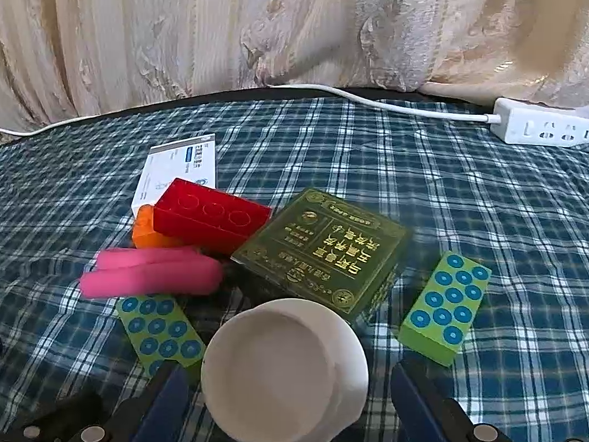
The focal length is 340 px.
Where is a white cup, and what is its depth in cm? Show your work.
Location: (284, 369)
Edges: (231, 318), (337, 434)
Size in pixels = √((337 - 231)² + (434 - 318)²) = 157 px
Actual size ≈ 5.5 cm
Distance from the camera = focal length × actual size / size in pixels = 340 × 5.5 / 157 = 11.9 cm
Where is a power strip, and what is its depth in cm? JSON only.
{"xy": [526, 123], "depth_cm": 27.8}
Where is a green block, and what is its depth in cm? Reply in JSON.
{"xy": [436, 327], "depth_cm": 14.3}
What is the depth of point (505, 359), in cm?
14.1
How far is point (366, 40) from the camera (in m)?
0.320
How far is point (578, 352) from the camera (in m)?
0.134
